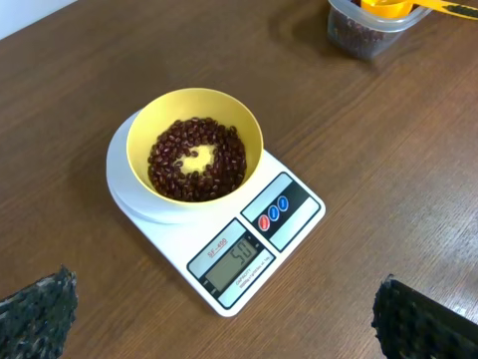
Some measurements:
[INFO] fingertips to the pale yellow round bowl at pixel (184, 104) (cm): 26
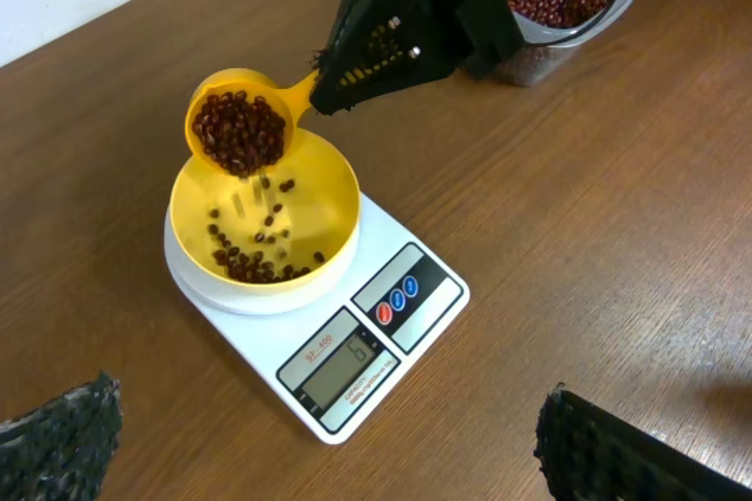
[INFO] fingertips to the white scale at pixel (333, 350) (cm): 22
